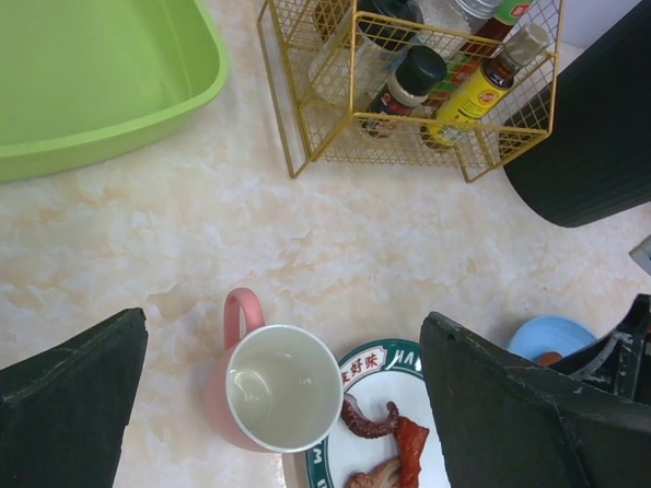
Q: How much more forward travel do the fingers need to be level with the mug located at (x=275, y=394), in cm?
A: roughly 8 centimeters
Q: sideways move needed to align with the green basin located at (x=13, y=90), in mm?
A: left: 231 millimeters
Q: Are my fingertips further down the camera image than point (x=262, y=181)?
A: yep
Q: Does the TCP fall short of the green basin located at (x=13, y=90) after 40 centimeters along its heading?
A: nope
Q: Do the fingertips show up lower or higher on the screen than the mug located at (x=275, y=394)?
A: higher
